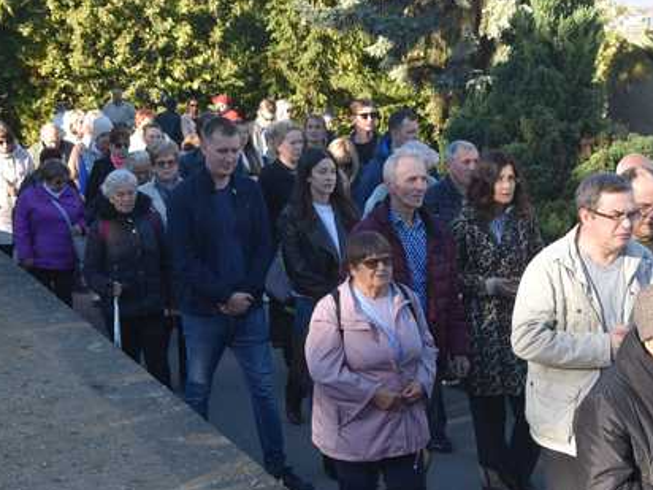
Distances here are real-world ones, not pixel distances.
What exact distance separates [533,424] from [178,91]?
2245 centimetres

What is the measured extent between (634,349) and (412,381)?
151 centimetres

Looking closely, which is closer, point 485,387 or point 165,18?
point 485,387

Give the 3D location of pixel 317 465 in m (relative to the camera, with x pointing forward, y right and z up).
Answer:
(6.56, -0.05, -1.35)

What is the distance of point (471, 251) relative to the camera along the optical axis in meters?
5.72

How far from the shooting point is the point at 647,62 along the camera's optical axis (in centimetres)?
2864

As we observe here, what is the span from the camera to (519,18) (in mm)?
8668

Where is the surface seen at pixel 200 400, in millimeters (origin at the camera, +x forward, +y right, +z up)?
(6080, -718, -885)

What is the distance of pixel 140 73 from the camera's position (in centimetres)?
2571

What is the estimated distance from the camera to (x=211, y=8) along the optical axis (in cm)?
2629

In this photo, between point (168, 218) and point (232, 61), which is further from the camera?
point (232, 61)

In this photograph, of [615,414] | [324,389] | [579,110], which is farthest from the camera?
[579,110]

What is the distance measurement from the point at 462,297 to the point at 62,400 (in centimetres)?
242

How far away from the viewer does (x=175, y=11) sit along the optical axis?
2569 cm

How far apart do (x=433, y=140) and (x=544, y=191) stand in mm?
18658

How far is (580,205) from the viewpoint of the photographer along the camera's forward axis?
4.37 m

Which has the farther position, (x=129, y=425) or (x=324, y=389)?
(x=129, y=425)

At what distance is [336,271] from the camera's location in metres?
6.24

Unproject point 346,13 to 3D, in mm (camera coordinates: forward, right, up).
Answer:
(25790, 482, 5630)

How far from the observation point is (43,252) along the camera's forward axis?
870 cm

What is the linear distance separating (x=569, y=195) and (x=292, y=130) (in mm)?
2214

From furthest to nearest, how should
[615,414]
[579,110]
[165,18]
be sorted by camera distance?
1. [165,18]
2. [579,110]
3. [615,414]

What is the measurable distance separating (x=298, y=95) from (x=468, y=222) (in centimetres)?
2230
